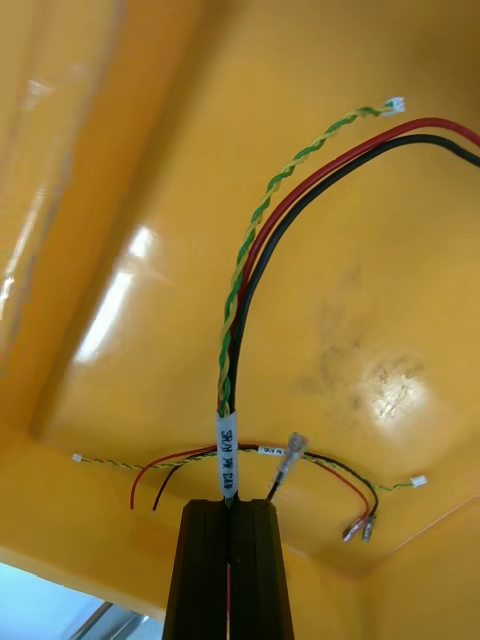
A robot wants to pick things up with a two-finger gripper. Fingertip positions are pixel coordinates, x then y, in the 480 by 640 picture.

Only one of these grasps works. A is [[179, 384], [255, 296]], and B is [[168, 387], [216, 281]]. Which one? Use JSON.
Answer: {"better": "A", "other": "slips"}

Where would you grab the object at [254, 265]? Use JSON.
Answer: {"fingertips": [[219, 326], [268, 356]]}

